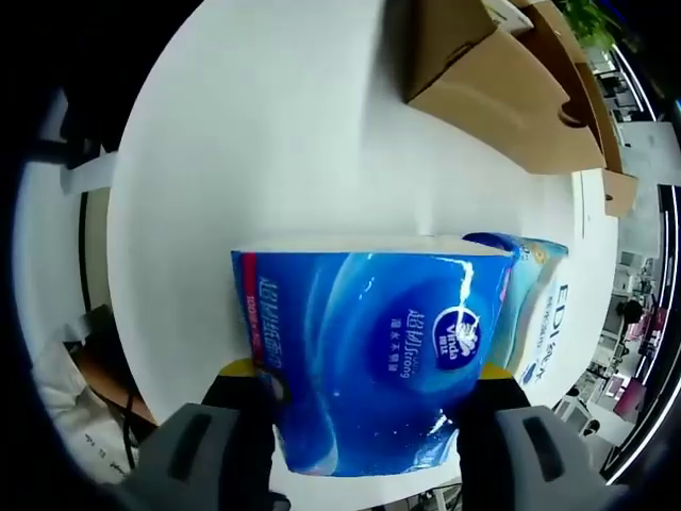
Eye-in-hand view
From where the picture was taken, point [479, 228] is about 15.1 centimetres away.
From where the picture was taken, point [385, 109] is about 12.2 centimetres away.
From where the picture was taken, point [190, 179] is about 9.8 centimetres away.
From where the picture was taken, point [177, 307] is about 10.4 centimetres away.
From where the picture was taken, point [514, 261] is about 9.3 centimetres away.
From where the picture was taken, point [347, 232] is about 12.6 centimetres away.
